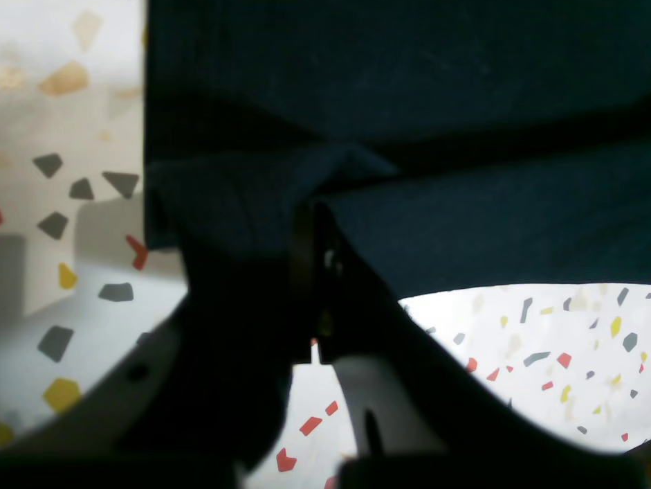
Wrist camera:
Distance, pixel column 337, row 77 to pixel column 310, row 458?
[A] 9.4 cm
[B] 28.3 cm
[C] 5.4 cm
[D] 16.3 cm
[D]
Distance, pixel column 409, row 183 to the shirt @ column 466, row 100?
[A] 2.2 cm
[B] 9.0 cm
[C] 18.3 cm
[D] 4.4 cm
[D]
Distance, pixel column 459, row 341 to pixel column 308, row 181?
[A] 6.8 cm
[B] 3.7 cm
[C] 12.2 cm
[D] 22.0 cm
[C]
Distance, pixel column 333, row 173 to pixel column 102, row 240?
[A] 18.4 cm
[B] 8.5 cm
[B]
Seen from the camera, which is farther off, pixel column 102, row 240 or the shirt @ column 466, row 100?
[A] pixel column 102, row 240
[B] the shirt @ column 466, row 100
[B]
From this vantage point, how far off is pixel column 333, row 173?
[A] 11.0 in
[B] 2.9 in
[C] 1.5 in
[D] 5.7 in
[D]
